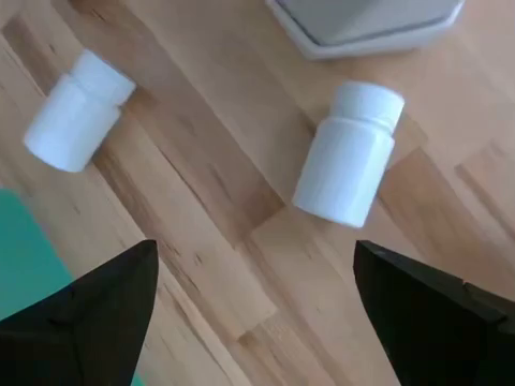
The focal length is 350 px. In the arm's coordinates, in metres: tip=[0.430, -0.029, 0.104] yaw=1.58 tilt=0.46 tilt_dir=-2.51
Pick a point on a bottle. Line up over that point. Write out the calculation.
Bottle: at (352, 148)
Spot straight below the gripper: (294, 224)
Offset right in the picture ≈ 0.032 m
Offset up in the picture ≈ 0.042 m
Picture right, in the arm's axes = (cos(yaw), sin(yaw)) = (cos(1.58), sin(1.58)) = (-0.009, 1.000)
Picture up, in the arm's axes = (-sin(yaw), cos(yaw)) = (-1.000, -0.009)
Move = offset right * picture right + offset up * picture up = 0.032 * (-0.009, 1.000) + 0.042 * (-1.000, -0.009) = (-0.042, 0.032) m
New position = tip + move = (0.430, -0.029) + (-0.042, 0.032) = (0.388, 0.003) m
Length of the move = sqrt((-0.042)^2 + 0.032^2) = 0.053 m
Lined up to begin with (within 0.02 m)? 0.053 >= 0.02, so no
